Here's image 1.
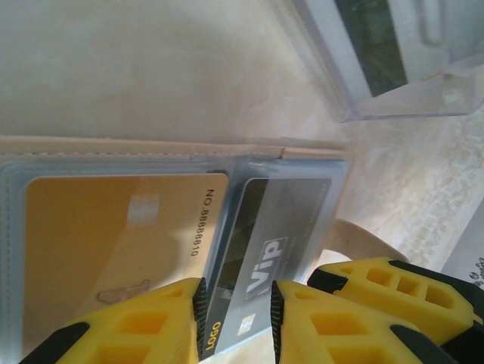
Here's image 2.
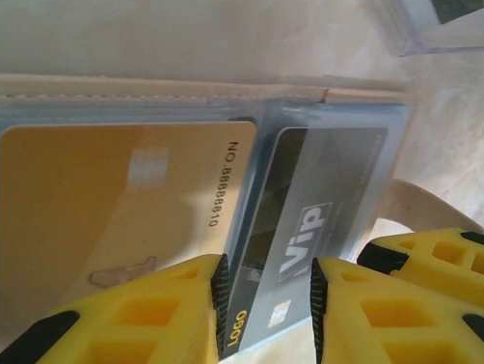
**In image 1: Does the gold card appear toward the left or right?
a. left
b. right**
a

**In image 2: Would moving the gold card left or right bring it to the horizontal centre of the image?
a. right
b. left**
a

